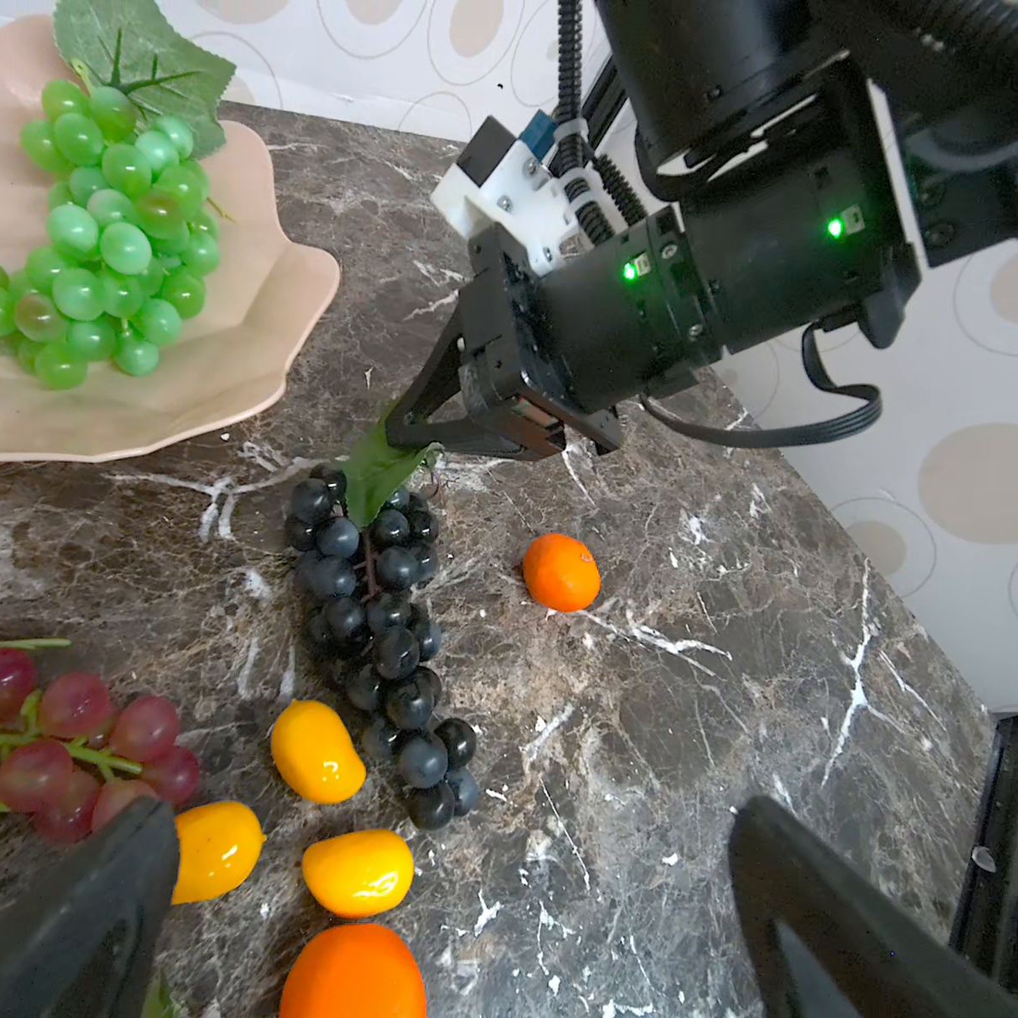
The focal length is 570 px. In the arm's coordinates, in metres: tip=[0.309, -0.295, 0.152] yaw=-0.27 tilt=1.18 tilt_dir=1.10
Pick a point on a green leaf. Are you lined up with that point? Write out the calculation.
Green leaf: pixel (380, 484)
Spot straight below the gripper: (260, 919)
Offset right in the picture ≈ 0.019 m
Offset up in the picture ≈ 0.162 m
Picture right, in the arm's axes = (cos(yaw), sin(yaw)) = (cos(-0.27), sin(-0.27)) = (0.964, -0.267)
Picture up, in the arm's axes = (-sin(yaw), cos(yaw)) = (0.267, 0.964)
Move = offset right * picture right + offset up * picture up = 0.019 * (0.964, -0.267) + 0.162 * (0.267, 0.964) = (0.062, 0.151) m
Target = tip + move = (0.309, -0.295) + (0.062, 0.151) = (0.371, -0.144) m
Length of the move = sqrt(0.062^2 + 0.151^2) = 0.163 m
Lined up (within 0.02 m)? 0.163 >= 0.02, so no
